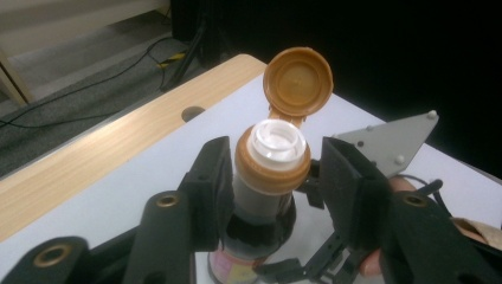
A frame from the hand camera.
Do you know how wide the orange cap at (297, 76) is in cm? approximately 3.8 cm
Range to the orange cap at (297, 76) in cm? approximately 14.7 cm
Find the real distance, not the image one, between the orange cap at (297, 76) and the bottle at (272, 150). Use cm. approximately 4.9 cm
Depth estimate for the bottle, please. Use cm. approximately 12.9 cm
